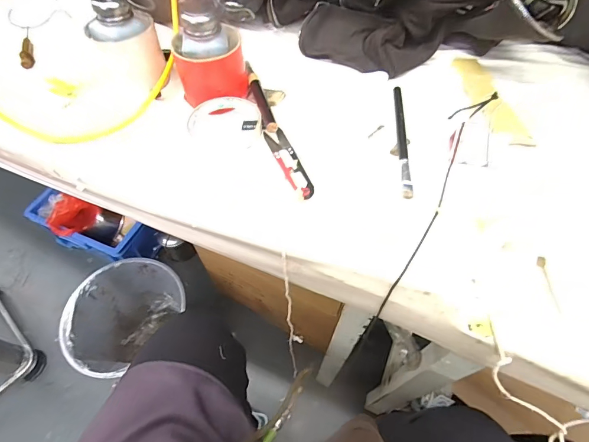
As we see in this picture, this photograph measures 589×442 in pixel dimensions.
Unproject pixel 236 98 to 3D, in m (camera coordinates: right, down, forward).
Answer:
(-0.069, -0.147, 0.422)

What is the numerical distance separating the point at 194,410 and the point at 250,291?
0.499 metres

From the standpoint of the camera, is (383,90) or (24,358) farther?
(24,358)

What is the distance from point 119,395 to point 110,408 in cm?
1.4

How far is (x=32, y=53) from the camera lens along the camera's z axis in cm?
51.0

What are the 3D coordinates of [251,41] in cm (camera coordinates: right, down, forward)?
(-6.1, -25.9, 50.8)

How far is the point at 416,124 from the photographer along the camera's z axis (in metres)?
0.384

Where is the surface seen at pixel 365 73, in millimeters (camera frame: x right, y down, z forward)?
(93, -191, 457)

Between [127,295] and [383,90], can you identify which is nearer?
[383,90]

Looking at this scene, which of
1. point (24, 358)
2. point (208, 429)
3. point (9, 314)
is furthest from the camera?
point (9, 314)

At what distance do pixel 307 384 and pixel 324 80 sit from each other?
778 millimetres

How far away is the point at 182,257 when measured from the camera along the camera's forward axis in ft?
3.938

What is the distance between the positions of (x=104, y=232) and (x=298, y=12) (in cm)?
87.3

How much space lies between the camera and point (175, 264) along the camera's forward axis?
1218 mm

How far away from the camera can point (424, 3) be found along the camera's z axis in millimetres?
444

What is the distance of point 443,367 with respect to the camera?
439 mm

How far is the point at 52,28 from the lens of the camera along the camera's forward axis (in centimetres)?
55.2

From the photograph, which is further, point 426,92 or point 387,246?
point 426,92

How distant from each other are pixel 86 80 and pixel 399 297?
50.6 cm

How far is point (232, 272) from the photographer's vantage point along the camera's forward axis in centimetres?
88.5

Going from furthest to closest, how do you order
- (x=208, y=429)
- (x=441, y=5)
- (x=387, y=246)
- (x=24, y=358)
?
1. (x=24, y=358)
2. (x=441, y=5)
3. (x=208, y=429)
4. (x=387, y=246)

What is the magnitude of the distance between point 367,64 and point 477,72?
0.149 metres

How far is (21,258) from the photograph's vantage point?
120.0 cm
